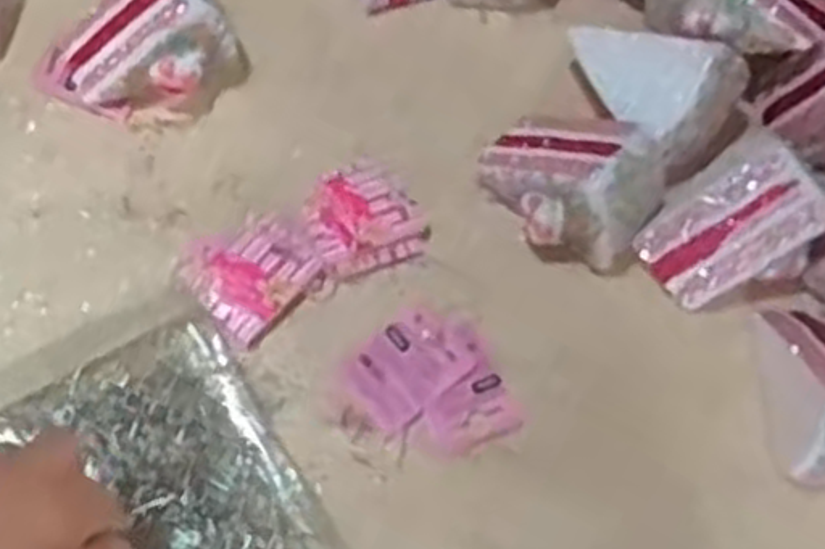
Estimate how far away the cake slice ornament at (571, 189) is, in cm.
61.0
